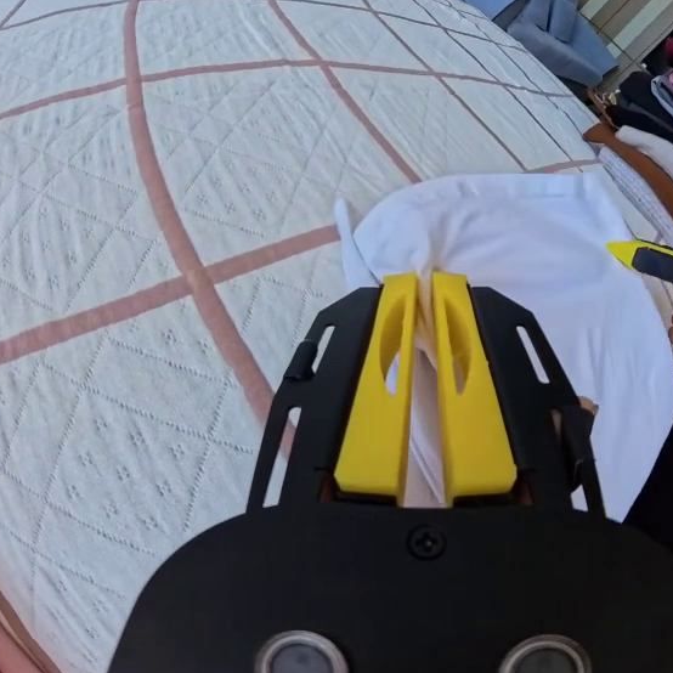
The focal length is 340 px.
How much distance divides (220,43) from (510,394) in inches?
16.24

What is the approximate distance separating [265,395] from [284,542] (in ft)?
0.421

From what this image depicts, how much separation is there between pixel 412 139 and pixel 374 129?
0.042 meters

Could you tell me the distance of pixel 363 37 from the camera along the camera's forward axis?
14.37 inches

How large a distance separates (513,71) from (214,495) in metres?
0.874

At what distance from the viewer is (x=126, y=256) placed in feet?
0.591

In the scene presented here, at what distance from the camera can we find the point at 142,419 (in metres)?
0.157

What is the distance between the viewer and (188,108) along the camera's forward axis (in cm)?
22.9

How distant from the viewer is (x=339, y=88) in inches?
11.61

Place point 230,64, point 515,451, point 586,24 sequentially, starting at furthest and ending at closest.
1. point 586,24
2. point 230,64
3. point 515,451

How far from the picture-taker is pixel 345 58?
32.3cm

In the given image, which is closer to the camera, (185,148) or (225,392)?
(225,392)

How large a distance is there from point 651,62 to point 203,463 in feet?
14.813

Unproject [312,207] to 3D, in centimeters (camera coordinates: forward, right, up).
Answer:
(23.0, -1.9, 9.0)

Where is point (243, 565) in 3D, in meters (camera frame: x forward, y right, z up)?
(0.052, -0.018, -0.039)

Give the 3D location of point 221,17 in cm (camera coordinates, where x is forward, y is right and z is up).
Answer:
(28.9, -16.7, 36.9)

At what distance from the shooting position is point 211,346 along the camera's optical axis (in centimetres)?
18.1

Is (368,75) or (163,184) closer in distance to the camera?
(163,184)

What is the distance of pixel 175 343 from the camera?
0.574 ft

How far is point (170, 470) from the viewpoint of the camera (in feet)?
0.504

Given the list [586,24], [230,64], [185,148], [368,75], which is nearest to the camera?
[185,148]

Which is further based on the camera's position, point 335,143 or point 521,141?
point 521,141

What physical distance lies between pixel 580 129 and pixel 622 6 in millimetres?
3844
